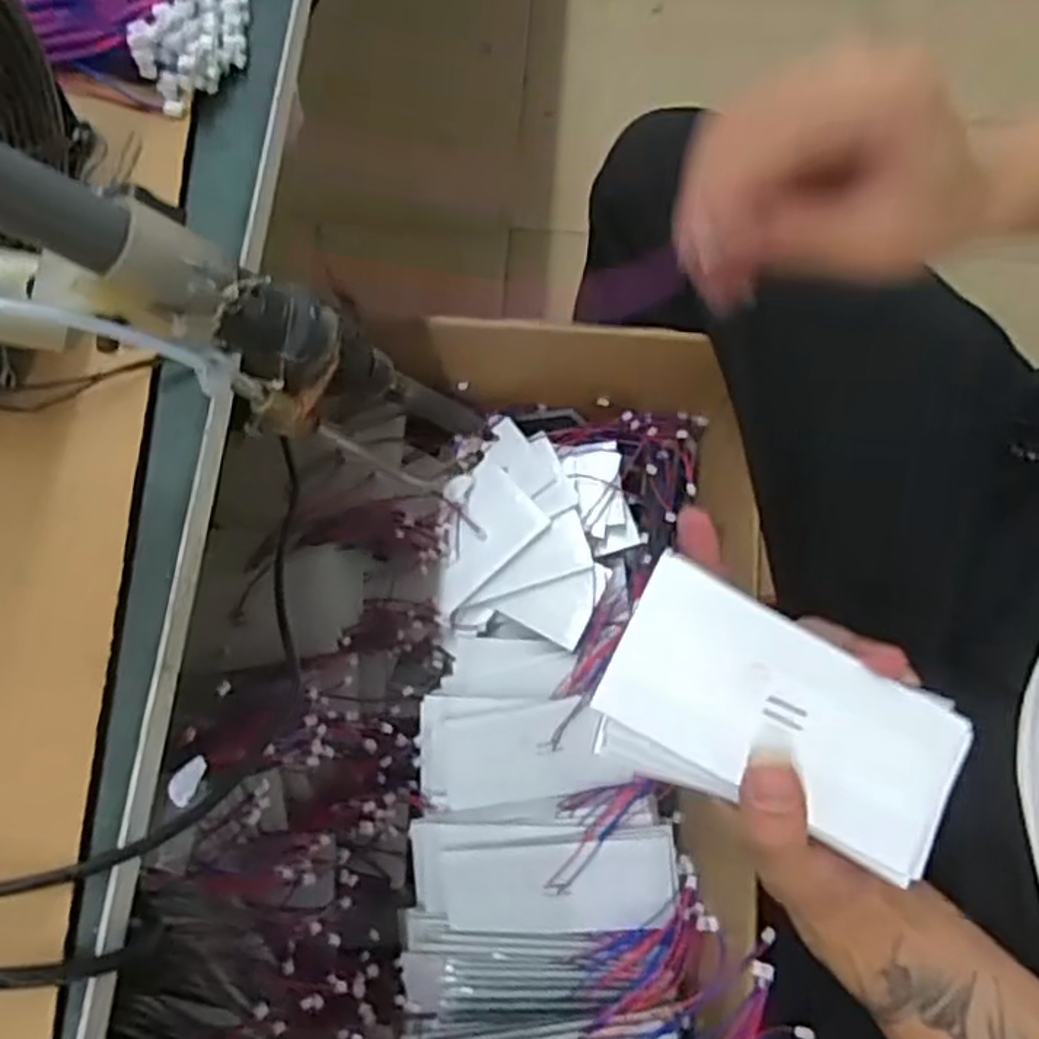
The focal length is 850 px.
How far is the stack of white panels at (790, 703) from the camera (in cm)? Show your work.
Edge pixels: (616, 643), (947, 807)
Physical size ≈ 14.3 cm
Apparent size = √((947 - 616)² + (807 - 643)²) = 369 px
Depth = focal length · physical size / apparent size = 850 · 14.3 / 369 = 32.9 cm
